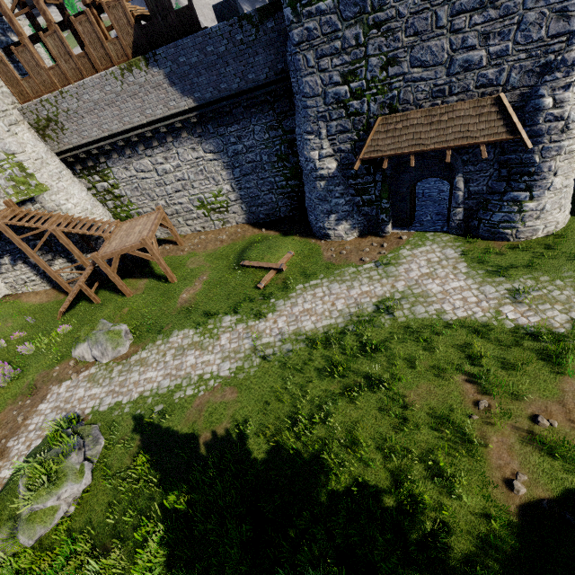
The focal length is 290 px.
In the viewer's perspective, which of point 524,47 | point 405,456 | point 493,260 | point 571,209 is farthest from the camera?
point 571,209

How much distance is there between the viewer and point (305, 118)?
43.7 ft

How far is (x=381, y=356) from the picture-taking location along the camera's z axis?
1054cm

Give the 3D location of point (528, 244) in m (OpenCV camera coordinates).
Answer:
(10.43, -1.85, 12.43)

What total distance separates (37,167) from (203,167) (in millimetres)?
9231

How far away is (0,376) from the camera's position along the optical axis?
47.8 ft

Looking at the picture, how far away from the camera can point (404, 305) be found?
11.9 m

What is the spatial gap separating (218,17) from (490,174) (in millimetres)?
16323

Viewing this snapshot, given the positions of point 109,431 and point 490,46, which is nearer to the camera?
point 490,46

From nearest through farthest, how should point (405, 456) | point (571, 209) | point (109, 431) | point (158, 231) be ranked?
point (405, 456) → point (109, 431) → point (571, 209) → point (158, 231)

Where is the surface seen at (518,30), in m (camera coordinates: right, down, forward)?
(7.32, -8.14, 9.09)

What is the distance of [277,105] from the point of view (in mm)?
15062

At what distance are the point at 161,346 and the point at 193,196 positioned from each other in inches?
409

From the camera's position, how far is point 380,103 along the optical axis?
11.8m

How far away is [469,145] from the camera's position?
429 inches

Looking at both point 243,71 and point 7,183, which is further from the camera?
point 7,183

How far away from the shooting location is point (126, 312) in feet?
56.0

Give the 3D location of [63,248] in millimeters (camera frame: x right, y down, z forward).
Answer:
(-14826, -2585, 19016)

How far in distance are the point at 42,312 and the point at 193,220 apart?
1176 cm

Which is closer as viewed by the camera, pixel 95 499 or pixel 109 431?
pixel 95 499

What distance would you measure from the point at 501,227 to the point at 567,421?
8.25 metres

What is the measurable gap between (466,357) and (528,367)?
5.37 feet

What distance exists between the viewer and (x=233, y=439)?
978 cm
